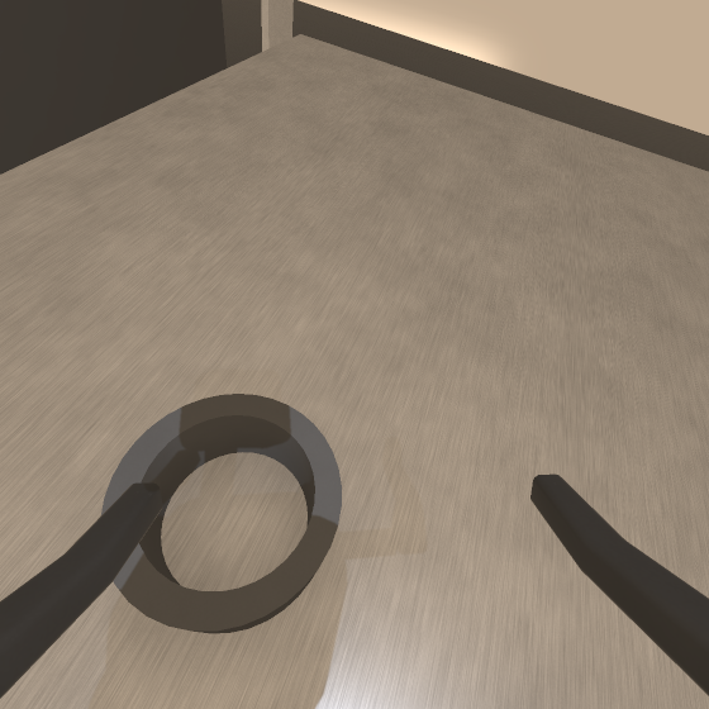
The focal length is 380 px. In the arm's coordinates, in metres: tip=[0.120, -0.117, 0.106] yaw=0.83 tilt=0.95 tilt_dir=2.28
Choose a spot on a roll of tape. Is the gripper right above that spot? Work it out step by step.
Roll of tape: at (190, 451)
Where the gripper would land if lowered vertically: (322, 542)
Offset right in the picture ≈ -0.069 m
Offset up in the picture ≈ 0.048 m
Picture right, in the arm's axes = (cos(yaw), sin(yaw)) = (cos(0.83), sin(0.83)) = (0.675, 0.738)
Picture up, in the arm's axes = (-sin(yaw), cos(yaw)) = (-0.738, 0.675)
Move = offset right × picture right + offset up × picture up = -0.069 × (0.675, 0.738) + 0.048 × (-0.738, 0.675) = (-0.082, -0.019) m
Target = tip + move = (0.120, -0.117) + (-0.082, -0.019) = (0.038, -0.136) m
Distance to move = √((-0.082)² + (-0.019)²) = 0.084 m
Lined up (within 0.02 m)? 0.084 ≥ 0.02, so no
